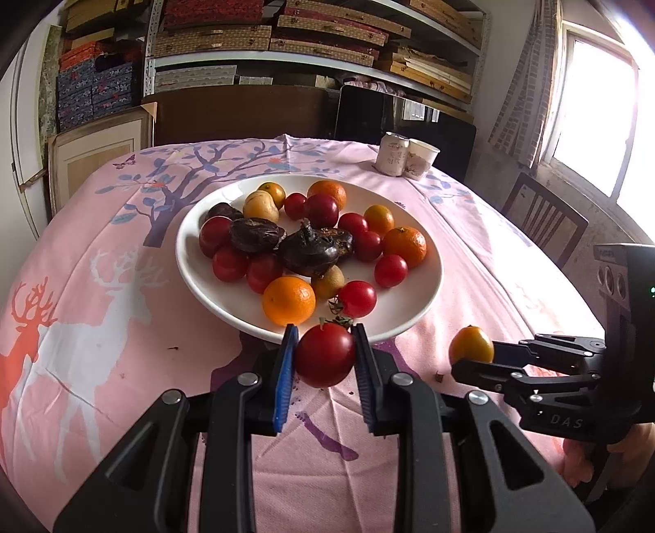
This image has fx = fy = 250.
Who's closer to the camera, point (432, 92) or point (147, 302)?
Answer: point (147, 302)
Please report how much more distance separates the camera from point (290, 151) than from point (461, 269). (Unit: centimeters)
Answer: about 23.1 cm
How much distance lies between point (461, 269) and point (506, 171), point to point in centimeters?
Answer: about 144.4 cm
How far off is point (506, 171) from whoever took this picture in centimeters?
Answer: about 117.7 cm
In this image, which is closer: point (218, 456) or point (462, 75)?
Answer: point (218, 456)
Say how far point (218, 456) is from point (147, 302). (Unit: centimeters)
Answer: about 18.0 cm
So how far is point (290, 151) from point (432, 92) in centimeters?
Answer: about 124.9 cm
